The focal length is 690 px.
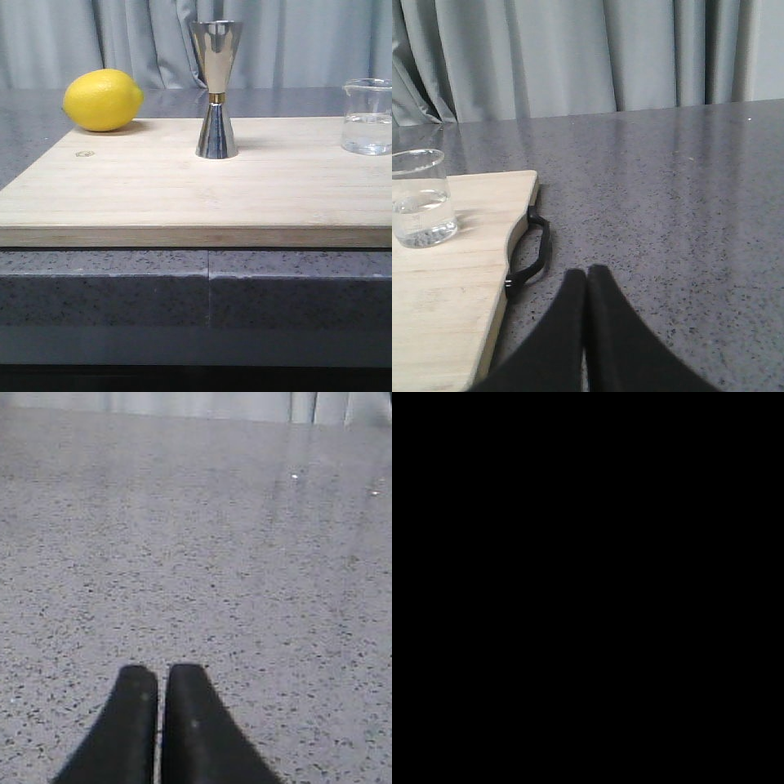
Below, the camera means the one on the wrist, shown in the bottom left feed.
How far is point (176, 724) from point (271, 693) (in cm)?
20.3

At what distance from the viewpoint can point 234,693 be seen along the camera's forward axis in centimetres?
29.3

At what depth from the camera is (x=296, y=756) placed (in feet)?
0.858

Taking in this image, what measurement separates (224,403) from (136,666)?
0.667 metres

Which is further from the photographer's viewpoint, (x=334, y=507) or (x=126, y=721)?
(x=334, y=507)

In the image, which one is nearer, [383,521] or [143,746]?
[143,746]

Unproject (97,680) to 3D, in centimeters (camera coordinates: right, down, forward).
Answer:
(-4.1, 3.8, 29.4)

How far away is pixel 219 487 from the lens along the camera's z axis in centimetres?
53.5

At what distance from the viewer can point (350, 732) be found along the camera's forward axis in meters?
0.276

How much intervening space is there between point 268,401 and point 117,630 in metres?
0.483

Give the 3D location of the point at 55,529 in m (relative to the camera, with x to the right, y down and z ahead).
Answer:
(-0.089, -0.037, 0.437)

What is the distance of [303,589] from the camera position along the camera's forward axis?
0.381m

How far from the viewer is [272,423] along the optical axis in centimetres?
73.2

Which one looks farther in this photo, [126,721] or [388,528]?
[388,528]

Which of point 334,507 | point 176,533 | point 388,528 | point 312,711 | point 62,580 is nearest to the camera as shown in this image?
point 312,711

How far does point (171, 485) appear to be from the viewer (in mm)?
532

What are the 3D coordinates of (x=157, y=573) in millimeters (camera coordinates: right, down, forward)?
(-22, -8, 390)

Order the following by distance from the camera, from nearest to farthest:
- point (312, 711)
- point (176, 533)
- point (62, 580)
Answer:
point (312, 711) < point (62, 580) < point (176, 533)

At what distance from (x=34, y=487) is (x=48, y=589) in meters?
0.171

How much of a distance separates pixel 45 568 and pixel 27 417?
0.368 meters

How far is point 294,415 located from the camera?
760mm

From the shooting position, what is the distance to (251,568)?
1.316 ft

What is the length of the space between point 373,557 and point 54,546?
193 millimetres
